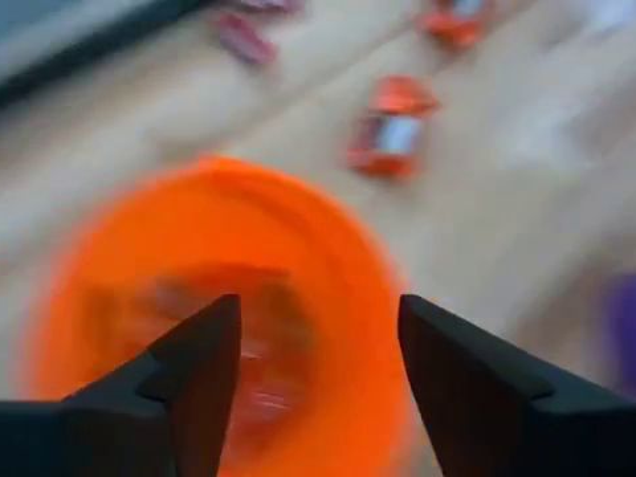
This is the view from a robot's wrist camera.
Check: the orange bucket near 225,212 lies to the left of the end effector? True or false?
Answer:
true
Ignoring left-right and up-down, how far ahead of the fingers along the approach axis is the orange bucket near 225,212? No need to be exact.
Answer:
10 centimetres
